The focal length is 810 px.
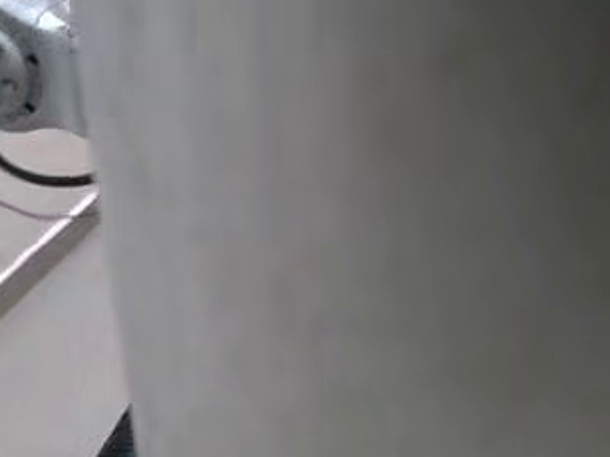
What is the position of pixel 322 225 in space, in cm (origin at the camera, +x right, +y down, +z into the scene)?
(0.1, 0.0, 4.7)

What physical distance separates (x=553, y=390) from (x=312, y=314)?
0.050 ft

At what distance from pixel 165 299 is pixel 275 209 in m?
0.012

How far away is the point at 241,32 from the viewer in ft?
0.148

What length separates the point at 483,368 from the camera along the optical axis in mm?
48

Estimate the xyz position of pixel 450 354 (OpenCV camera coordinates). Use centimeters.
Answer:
(0.9, 0.8, 4.8)

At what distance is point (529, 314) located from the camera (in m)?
0.046

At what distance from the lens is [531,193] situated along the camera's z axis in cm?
4.4

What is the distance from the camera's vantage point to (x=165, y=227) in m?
0.053

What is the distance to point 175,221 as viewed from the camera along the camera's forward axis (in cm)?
5.2

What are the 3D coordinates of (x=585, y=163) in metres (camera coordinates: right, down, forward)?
(0.015, -0.003, 0.043)

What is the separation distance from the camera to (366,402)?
0.164 feet

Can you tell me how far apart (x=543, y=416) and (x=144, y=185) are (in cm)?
2.9

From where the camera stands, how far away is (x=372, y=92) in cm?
4.4

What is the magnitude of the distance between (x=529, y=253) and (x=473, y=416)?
11 mm

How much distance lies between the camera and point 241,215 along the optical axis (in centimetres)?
4.9
